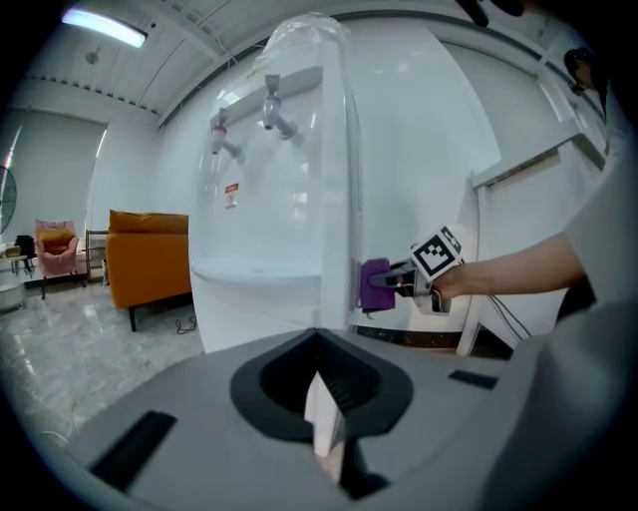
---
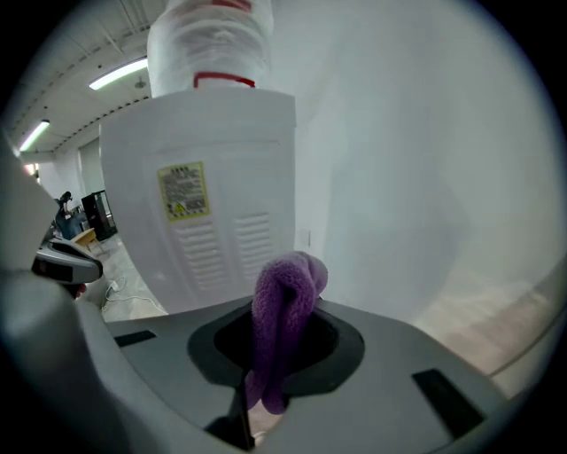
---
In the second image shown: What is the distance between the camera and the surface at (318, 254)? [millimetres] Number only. 643
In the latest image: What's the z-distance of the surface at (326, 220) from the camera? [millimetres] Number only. 541
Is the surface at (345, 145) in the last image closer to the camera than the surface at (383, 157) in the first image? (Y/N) Y
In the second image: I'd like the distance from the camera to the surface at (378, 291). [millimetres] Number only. 351
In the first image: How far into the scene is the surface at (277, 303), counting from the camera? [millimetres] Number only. 170
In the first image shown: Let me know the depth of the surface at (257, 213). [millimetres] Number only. 209
